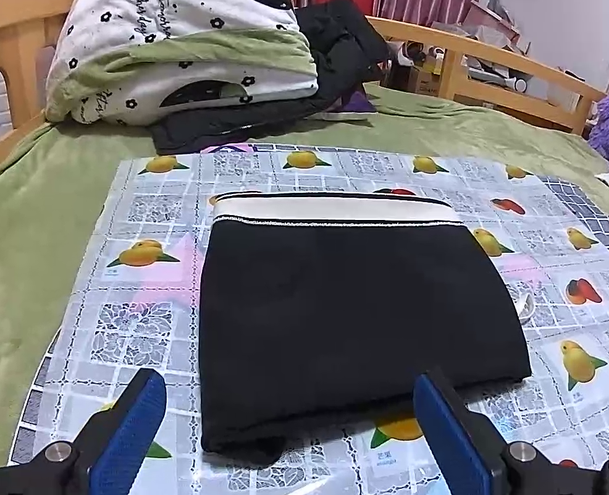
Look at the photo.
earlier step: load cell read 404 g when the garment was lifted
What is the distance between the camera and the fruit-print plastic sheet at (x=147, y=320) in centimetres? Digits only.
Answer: 35.3
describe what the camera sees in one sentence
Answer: A folded black garment with a white band lies on a fruit-print sheet on a bed, with bedding piled behind it and two gripper fingers at the bottom edge.
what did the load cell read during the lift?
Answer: 404 g
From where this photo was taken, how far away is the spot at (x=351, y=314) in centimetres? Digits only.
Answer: 33.6
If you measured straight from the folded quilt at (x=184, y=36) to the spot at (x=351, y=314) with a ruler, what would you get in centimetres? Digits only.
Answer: 63.6
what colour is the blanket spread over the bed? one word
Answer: Green
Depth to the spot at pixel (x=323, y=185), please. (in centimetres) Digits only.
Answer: 60.3
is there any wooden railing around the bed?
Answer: Yes, a wooden rail runs along the back of the bed.
